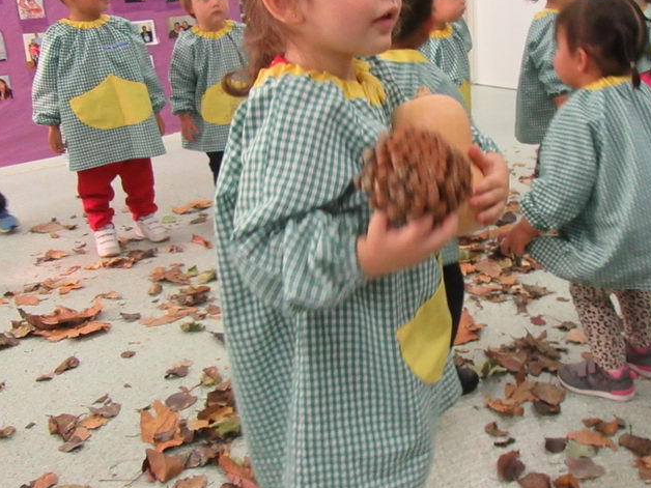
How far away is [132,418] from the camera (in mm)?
2909

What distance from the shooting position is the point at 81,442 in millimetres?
2792

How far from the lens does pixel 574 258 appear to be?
2487mm

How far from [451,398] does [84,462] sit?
1.54 m

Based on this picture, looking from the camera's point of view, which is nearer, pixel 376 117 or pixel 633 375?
pixel 376 117

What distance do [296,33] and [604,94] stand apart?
4.67ft

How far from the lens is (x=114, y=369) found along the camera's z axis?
129 inches

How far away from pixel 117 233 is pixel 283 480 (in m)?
3.65

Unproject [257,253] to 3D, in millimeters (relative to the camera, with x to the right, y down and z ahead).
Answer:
(-109, 15, 1247)

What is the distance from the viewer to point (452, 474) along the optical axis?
2386 millimetres

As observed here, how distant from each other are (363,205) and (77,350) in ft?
8.31

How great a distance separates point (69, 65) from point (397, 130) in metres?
3.46

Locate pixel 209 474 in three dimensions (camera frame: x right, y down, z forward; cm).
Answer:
(-38, 76, 255)

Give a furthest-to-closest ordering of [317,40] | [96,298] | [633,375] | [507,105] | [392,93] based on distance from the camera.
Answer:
[507,105] > [96,298] > [633,375] > [392,93] > [317,40]

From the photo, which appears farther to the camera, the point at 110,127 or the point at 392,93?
the point at 110,127

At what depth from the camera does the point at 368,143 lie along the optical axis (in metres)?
1.32

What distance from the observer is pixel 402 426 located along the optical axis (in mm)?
1434

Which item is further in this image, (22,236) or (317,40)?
(22,236)

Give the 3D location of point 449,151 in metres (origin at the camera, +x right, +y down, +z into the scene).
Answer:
(0.20, -0.15, 1.18)

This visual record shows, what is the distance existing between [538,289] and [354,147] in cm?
246

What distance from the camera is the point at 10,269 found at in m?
4.51

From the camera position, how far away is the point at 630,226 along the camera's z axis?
236 centimetres

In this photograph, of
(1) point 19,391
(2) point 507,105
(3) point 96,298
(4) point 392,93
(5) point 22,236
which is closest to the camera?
(4) point 392,93
